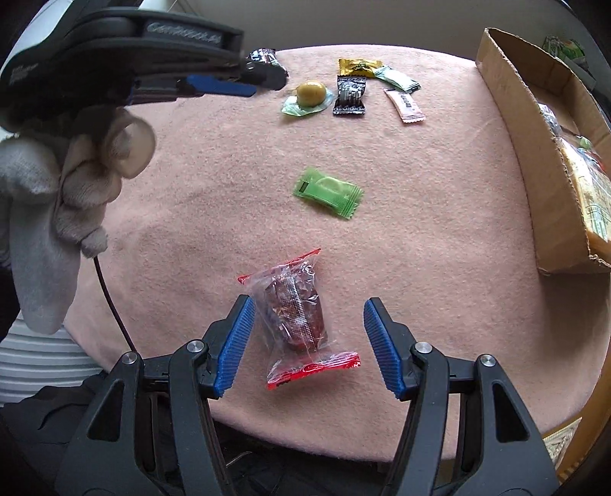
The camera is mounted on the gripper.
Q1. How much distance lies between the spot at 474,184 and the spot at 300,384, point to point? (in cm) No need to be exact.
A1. 20 cm

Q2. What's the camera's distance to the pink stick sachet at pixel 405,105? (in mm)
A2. 177 mm

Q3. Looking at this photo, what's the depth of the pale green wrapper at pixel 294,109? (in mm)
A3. 205 mm

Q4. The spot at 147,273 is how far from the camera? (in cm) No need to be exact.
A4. 20 cm

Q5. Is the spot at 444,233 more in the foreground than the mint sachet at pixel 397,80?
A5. yes

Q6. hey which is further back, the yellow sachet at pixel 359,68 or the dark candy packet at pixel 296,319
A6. the yellow sachet

